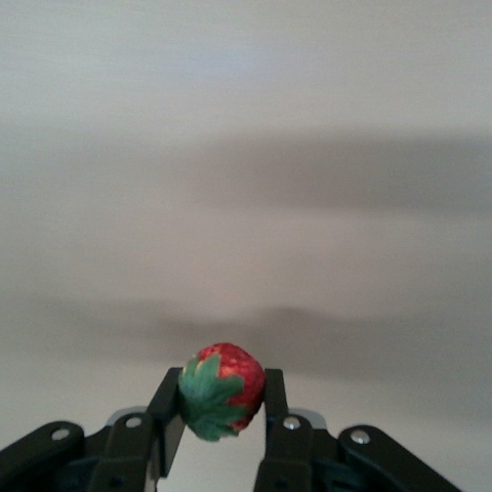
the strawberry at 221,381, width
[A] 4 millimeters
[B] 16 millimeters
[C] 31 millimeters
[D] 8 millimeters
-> C
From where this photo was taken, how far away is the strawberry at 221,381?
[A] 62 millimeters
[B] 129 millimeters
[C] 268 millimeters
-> B
